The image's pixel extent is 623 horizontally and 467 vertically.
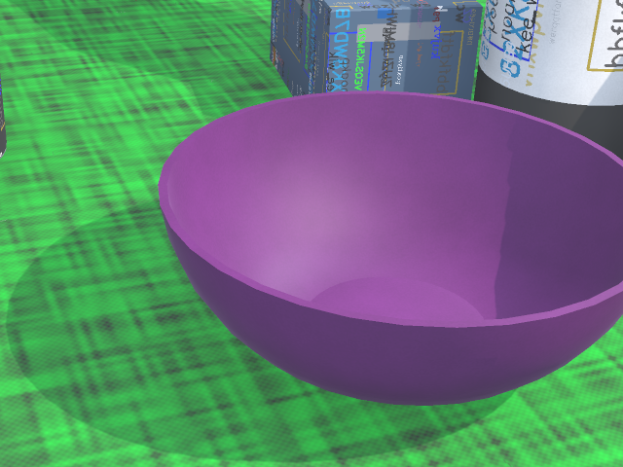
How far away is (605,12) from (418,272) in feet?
0.474

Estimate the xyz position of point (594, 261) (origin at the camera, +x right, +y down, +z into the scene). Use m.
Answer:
(0.100, 0.010, 0.394)

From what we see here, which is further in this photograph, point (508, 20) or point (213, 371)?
point (508, 20)

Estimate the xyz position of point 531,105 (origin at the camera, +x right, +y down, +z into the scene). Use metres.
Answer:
(0.099, -0.058, 0.503)

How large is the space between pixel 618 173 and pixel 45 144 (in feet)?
0.883

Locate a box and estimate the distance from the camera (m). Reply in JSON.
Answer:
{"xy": [376, 46], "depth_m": 0.519}

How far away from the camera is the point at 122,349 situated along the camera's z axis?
386 mm

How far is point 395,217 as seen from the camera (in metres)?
0.444

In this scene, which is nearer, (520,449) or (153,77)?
(520,449)

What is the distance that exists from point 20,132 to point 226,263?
185 millimetres

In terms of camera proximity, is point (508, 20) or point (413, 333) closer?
point (413, 333)

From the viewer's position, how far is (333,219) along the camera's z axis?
0.440 metres

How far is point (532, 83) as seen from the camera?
498 millimetres

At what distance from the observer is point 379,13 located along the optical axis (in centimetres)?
51.1

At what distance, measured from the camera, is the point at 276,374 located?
378 mm

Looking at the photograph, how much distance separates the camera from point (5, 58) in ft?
2.030

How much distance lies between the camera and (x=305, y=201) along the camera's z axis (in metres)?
0.437

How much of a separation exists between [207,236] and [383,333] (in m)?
0.111
